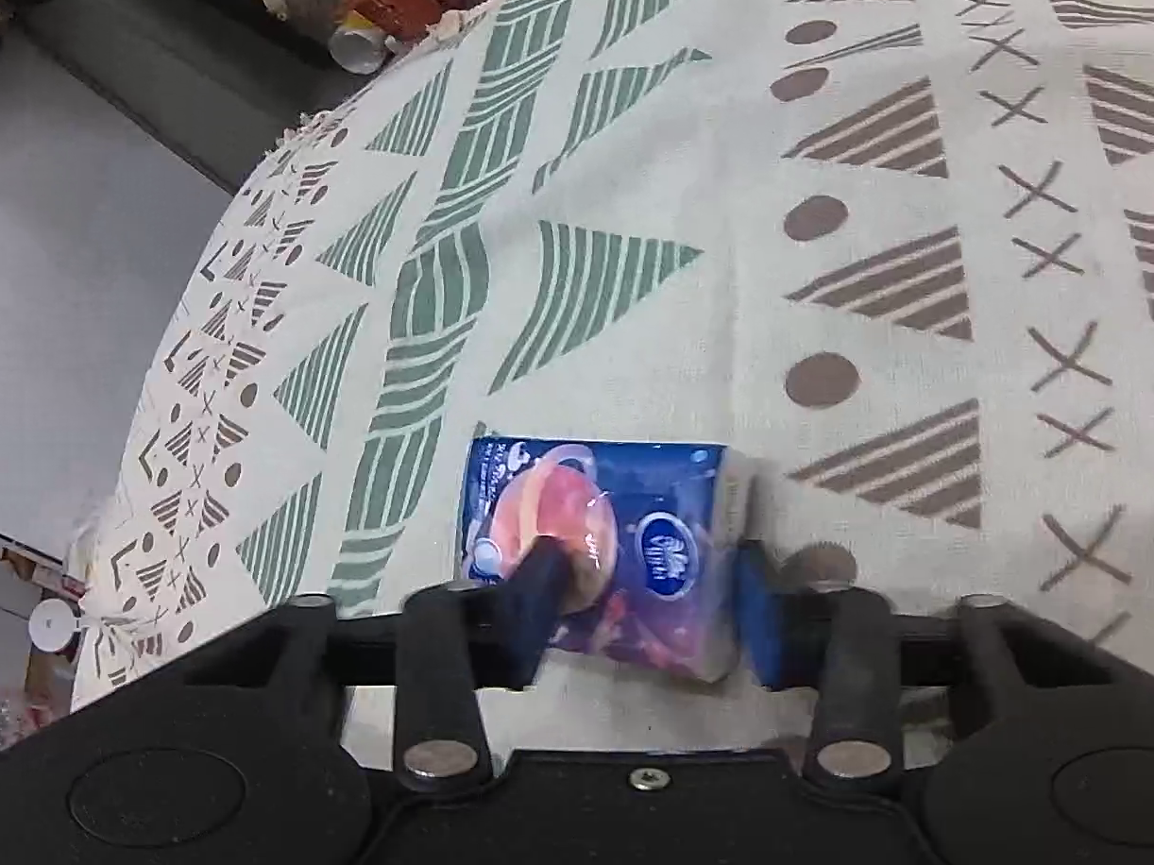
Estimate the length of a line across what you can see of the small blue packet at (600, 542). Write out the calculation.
Actual size ≈ 4.3 cm
Endpoints: (593, 653), (608, 442)
Size in pixels = √((608 - 593)² + (653 - 442)²) = 212 px
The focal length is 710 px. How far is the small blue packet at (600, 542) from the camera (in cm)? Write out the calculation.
Distance from the camera = focal length · actual size / size in pixels = 710 · 4.3 / 212 = 14.4 cm
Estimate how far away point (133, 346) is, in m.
1.14
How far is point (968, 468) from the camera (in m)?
0.14
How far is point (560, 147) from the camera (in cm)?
26.0
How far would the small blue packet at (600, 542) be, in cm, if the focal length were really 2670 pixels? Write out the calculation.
Distance from the camera = focal length · actual size / size in pixels = 2670 · 4.3 / 212 = 54.2 cm
